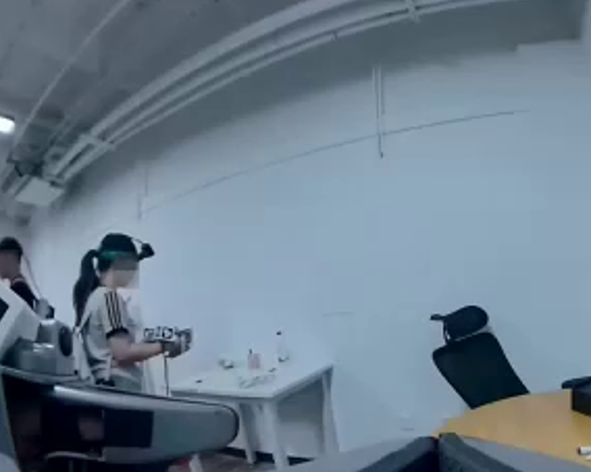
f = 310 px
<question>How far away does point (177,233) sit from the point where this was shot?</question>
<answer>approximately 305.4 cm</answer>
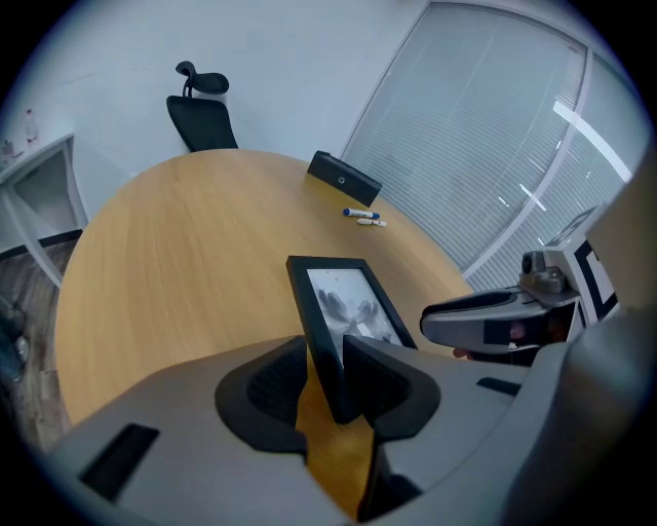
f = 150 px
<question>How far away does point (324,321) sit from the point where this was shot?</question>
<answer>approximately 13.9 cm</answer>
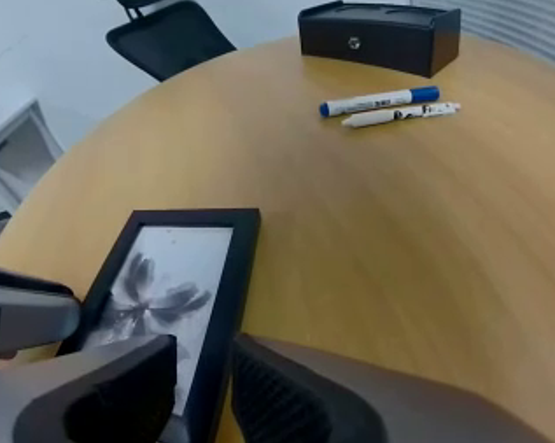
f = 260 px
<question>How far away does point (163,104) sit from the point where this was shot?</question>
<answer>approximately 43.5 cm</answer>
